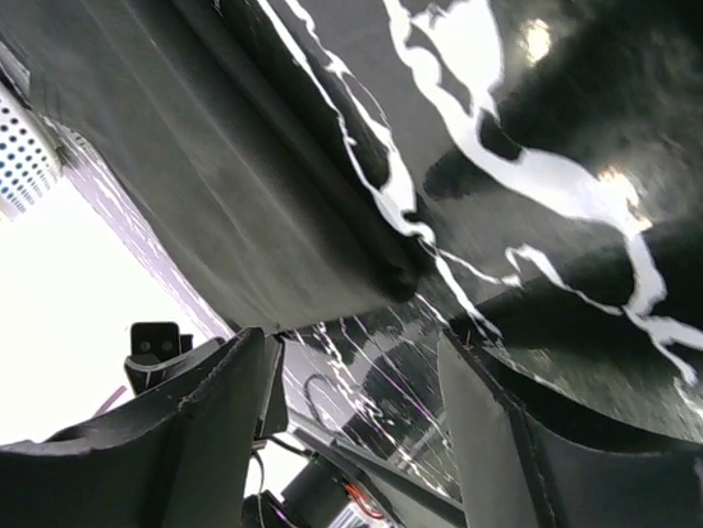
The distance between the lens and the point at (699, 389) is 3.5 inches.
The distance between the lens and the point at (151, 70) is 5.7 inches.
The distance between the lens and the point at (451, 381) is 5.0 inches.
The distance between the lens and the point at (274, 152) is 5.2 inches.
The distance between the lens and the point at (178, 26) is 5.0 inches.
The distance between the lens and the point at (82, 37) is 7.2 inches.
